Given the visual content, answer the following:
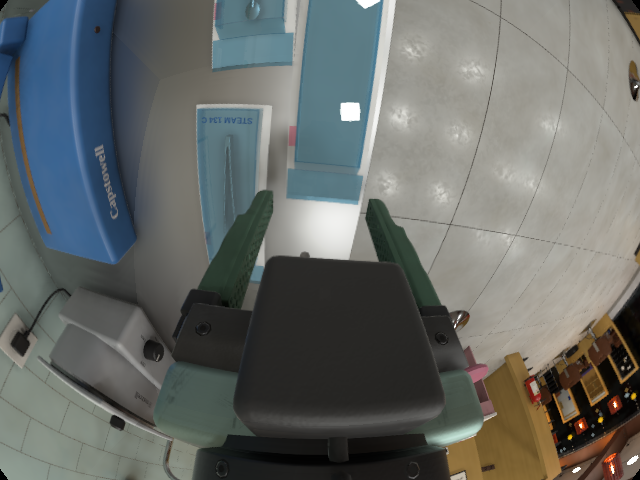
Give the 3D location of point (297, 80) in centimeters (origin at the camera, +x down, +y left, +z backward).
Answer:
(-10.9, 1.5, -13.7)

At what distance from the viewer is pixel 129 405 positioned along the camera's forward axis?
20.3cm

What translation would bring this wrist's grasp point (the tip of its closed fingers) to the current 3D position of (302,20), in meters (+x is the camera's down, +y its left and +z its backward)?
(-0.122, 0.012, 0.056)

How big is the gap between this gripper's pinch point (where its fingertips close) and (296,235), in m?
0.05

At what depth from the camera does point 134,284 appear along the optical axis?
0.26 meters

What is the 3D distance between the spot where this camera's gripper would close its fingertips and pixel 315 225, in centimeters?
4.0

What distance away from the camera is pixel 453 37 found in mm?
647

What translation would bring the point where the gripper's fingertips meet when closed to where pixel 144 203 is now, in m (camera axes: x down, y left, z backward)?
(-0.011, 0.174, -0.022)

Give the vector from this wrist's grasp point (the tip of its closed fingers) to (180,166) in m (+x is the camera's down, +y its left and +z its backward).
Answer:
(-0.037, 0.119, -0.004)

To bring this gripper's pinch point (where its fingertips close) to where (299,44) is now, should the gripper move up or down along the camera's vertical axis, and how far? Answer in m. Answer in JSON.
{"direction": "up", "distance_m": 0.106}

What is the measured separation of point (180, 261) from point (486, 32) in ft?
4.59

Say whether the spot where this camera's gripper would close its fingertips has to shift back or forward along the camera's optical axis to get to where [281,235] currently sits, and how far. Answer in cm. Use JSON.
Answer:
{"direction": "forward", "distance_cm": 4.4}

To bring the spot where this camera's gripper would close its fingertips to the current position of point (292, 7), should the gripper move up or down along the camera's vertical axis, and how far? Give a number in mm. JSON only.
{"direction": "up", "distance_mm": 131}

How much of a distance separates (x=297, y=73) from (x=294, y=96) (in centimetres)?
1.7

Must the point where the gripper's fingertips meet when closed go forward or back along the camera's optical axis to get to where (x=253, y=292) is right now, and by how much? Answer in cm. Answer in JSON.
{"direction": "forward", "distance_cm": 8.7}

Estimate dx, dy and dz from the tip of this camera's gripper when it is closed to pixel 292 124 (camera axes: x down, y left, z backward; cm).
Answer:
(-5.7, 2.0, 1.2)

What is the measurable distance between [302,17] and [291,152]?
103 mm

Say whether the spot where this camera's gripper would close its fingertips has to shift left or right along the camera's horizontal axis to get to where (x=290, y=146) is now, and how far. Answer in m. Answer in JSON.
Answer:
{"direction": "left", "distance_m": 0.022}

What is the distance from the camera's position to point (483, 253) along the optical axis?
1317 millimetres

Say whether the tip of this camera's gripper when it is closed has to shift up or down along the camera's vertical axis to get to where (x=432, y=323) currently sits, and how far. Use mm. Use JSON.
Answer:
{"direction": "down", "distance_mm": 51}
